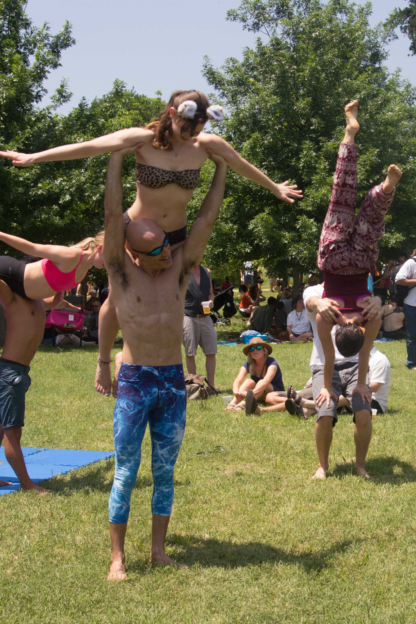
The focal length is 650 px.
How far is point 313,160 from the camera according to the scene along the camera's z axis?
1933cm

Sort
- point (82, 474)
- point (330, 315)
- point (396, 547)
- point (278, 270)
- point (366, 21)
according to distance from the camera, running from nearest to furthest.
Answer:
point (396, 547) → point (330, 315) → point (82, 474) → point (278, 270) → point (366, 21)

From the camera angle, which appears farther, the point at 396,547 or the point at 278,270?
the point at 278,270

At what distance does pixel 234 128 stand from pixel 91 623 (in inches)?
745

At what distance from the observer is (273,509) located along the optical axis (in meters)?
5.11

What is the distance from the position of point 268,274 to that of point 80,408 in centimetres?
1611

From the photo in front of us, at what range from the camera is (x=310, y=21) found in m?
21.3

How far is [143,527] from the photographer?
4759 millimetres

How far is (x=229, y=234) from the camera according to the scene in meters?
19.8

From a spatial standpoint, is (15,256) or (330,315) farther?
(15,256)

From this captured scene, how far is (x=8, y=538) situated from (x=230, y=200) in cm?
1644

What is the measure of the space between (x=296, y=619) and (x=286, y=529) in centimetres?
124

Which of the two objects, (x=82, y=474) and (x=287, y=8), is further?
(x=287, y=8)

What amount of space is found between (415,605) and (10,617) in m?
2.16

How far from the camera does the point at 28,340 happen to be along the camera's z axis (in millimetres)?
5749

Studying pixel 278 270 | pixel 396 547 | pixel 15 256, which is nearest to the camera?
pixel 396 547

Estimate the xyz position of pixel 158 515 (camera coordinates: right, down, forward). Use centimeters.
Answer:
(-31, 127, 417)

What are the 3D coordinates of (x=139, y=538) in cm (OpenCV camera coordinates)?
(-47, 154, 453)

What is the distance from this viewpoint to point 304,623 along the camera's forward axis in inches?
134

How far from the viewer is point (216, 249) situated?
1967cm

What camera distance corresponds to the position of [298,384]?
11013mm

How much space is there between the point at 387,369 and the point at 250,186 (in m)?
12.6

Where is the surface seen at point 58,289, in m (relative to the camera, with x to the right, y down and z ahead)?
(-1.26, -0.19, 5.54)
